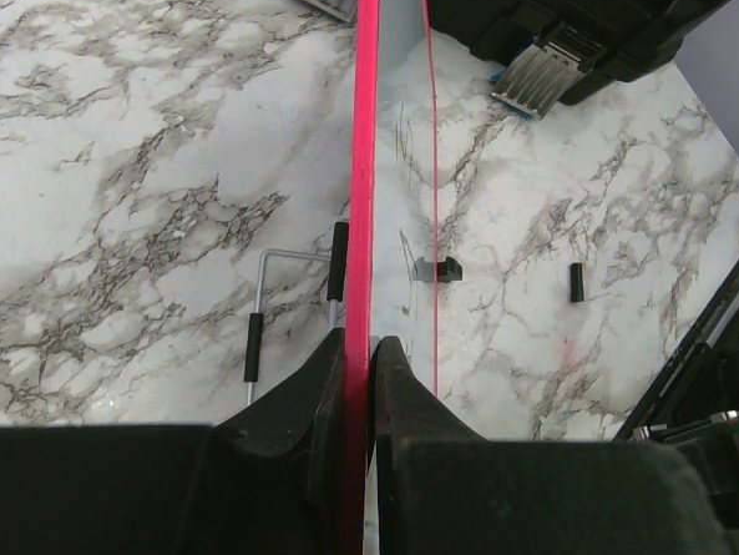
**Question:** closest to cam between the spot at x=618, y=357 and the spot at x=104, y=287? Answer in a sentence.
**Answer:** That would be the spot at x=104, y=287.

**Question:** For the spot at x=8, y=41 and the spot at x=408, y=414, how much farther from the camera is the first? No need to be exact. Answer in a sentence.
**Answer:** It's 27 cm farther away.

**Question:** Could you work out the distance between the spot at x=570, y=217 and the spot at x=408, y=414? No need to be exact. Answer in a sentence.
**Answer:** My estimate is 49 cm.

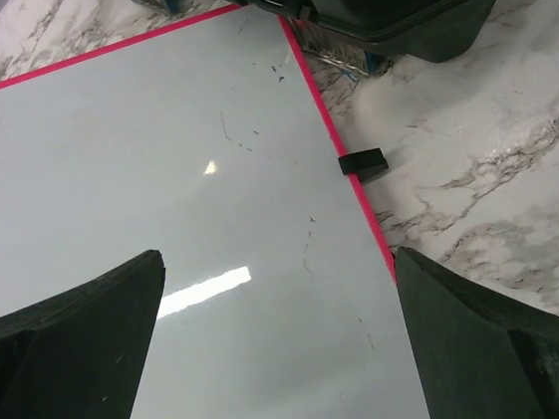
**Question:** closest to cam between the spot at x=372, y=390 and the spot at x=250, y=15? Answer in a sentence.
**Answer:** That would be the spot at x=372, y=390.

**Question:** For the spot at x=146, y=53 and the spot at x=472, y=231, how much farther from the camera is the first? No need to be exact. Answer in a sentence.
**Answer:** It's 5 cm farther away.

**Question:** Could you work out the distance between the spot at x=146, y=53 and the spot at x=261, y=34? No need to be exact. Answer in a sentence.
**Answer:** My estimate is 9 cm.

